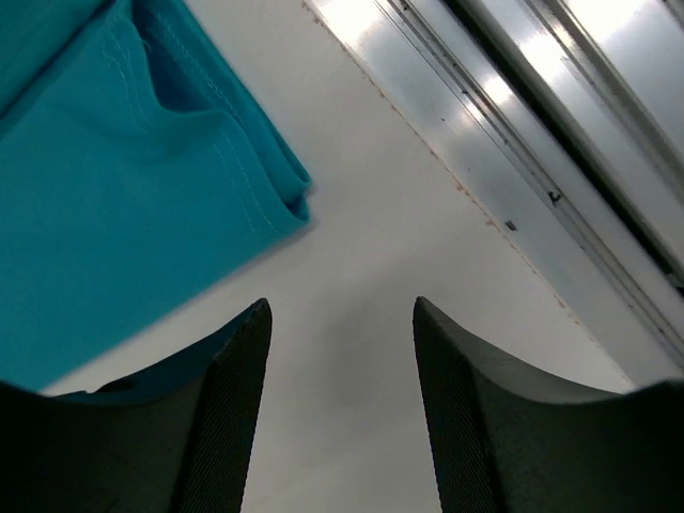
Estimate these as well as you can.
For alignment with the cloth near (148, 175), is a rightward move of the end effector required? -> no
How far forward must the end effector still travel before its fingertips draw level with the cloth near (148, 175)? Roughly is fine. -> 6 cm
